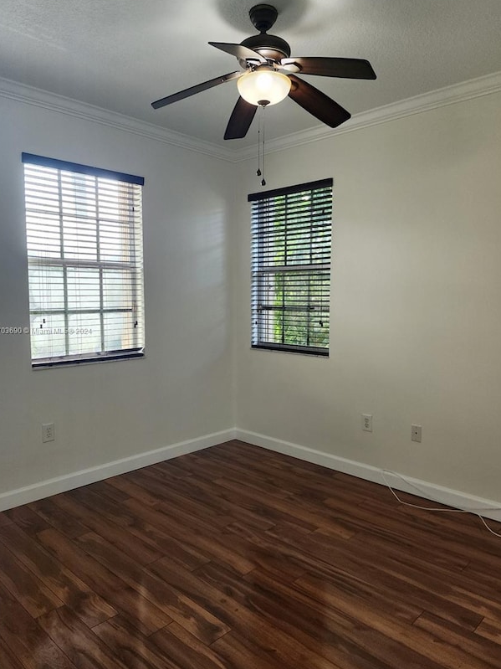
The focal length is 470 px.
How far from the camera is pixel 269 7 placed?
78.5 inches

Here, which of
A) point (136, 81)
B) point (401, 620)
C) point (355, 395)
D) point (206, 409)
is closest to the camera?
point (401, 620)

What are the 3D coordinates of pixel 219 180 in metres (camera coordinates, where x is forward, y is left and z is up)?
(4.08, 0.27, 1.35)

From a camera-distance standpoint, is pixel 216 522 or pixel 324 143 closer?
pixel 216 522

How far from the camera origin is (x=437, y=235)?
2.99 meters

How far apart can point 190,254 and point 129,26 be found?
1898 millimetres

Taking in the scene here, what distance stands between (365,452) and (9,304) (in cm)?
262

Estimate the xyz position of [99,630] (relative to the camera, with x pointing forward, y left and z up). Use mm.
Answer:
(1886, 607, -1193)

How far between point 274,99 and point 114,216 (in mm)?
1768

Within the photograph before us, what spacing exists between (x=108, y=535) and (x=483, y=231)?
2.81 metres

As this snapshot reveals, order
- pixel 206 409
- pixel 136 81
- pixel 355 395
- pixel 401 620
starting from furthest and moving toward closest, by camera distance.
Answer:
1. pixel 206 409
2. pixel 355 395
3. pixel 136 81
4. pixel 401 620

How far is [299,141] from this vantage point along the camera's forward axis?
3667 millimetres

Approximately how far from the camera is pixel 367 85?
279cm

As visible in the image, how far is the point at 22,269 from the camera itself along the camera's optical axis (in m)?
2.90

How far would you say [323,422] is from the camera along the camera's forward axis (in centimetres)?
369

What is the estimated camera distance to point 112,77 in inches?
106

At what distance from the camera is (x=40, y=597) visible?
2092 mm

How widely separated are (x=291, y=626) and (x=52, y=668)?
914mm

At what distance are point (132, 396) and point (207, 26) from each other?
247 cm

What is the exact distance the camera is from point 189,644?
5.97ft

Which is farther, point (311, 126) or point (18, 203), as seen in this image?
point (311, 126)

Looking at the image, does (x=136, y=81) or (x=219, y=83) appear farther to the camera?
(x=136, y=81)

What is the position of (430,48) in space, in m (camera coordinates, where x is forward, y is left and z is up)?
(2.36, -0.91, 1.45)
